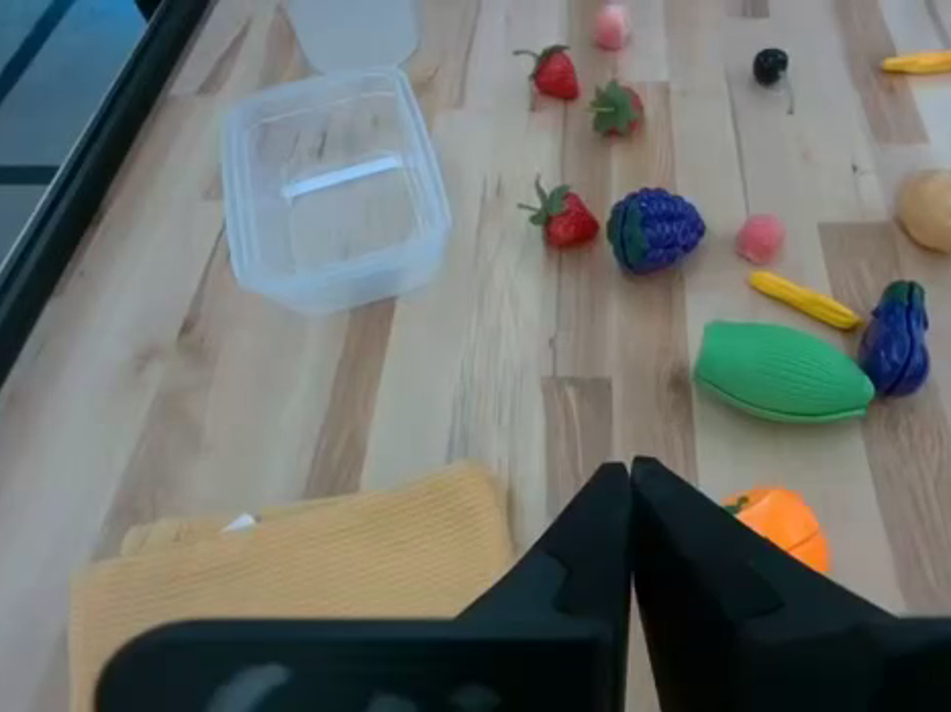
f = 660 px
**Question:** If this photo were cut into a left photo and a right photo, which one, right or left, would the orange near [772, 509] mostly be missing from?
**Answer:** Left.

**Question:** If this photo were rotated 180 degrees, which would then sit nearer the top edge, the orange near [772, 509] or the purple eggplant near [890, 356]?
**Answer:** The orange.

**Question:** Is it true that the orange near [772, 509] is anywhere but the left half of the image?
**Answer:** Yes.

